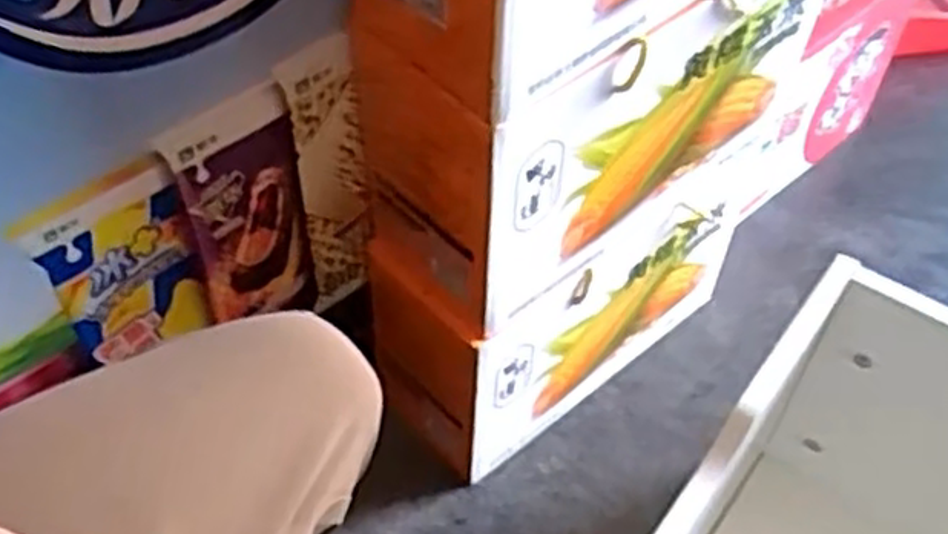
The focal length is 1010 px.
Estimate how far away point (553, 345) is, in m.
0.87
